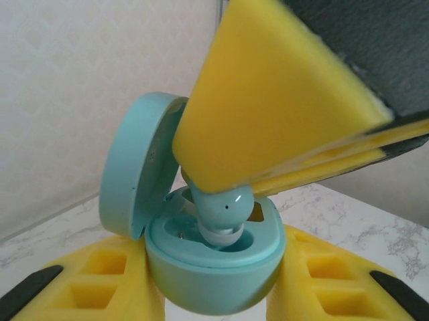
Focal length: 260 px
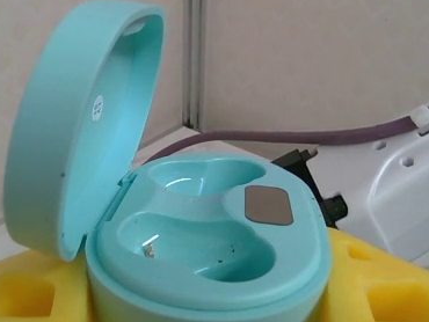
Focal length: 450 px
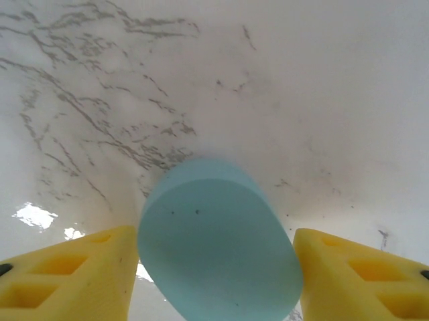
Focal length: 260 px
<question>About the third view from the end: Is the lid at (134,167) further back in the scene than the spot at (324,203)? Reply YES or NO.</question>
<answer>NO</answer>
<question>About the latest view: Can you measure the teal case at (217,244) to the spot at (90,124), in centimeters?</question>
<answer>around 5.5 centimetres</answer>
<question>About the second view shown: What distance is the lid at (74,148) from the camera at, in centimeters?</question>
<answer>around 5.6 centimetres</answer>
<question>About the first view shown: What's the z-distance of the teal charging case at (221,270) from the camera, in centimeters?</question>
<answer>around 5.7 centimetres</answer>
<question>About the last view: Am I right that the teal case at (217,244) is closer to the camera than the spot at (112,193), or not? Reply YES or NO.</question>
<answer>YES</answer>
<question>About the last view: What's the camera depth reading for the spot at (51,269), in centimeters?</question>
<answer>around 6.6 centimetres</answer>
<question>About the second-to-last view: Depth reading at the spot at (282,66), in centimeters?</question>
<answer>around 83.8 centimetres</answer>
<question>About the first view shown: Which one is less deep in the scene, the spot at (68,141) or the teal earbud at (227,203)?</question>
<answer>the teal earbud at (227,203)</answer>
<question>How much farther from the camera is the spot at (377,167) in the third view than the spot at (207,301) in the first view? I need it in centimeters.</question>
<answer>3.6 centimetres</answer>
